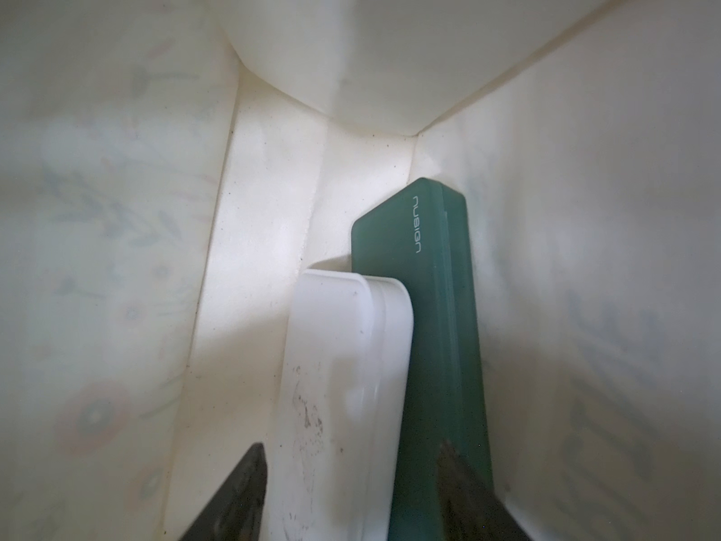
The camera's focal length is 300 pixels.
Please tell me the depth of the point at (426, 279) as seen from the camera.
0.156 m
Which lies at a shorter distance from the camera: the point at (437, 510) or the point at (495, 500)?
the point at (495, 500)
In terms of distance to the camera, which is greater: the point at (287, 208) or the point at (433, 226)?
the point at (287, 208)
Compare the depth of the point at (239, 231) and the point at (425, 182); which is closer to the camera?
the point at (425, 182)
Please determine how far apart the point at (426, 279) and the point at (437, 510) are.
0.111 m
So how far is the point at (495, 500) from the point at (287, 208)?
0.184 m
